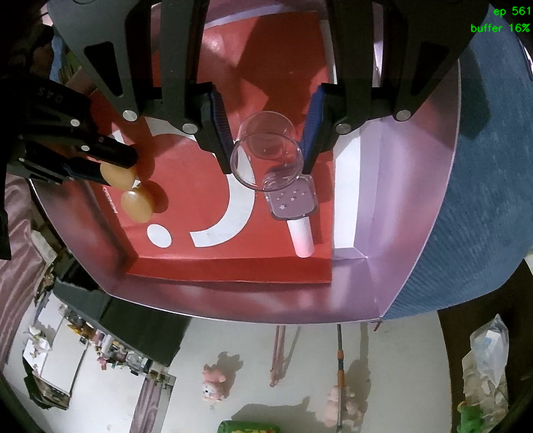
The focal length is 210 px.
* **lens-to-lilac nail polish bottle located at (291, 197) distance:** 5.4 in
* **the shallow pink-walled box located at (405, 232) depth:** 4.2 in
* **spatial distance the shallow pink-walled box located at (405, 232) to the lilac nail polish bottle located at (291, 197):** 3.1 in
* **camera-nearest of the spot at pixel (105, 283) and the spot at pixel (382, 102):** the spot at pixel (382, 102)
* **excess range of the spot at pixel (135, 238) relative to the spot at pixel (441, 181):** 5.8 in
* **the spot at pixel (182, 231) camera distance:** 7.8 in
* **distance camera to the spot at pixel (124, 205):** 6.6 in
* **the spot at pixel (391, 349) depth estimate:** 34.4 in
